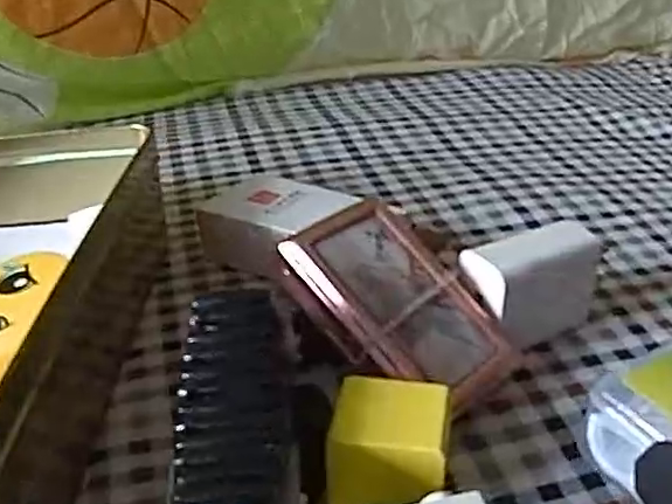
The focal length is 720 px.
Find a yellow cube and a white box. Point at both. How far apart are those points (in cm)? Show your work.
Yellow cube: at (387, 443), depth ≈ 16.7 cm
White box: at (264, 221), depth ≈ 26.6 cm
Gap across the image ≈ 8.4 cm
Depth gap = 26.6 - 16.7 = 9.9 cm
Distance = sqrt(gap across the image^2 + depth gap^2) = sqrt(8.4^2 + 9.9^2) = 13.0 cm
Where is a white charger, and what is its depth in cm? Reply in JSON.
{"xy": [539, 280], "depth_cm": 22.3}
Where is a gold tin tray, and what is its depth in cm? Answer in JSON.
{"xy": [7, 420], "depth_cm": 14.8}
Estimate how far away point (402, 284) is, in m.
0.21
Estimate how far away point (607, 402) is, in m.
0.17
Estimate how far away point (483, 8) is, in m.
0.48
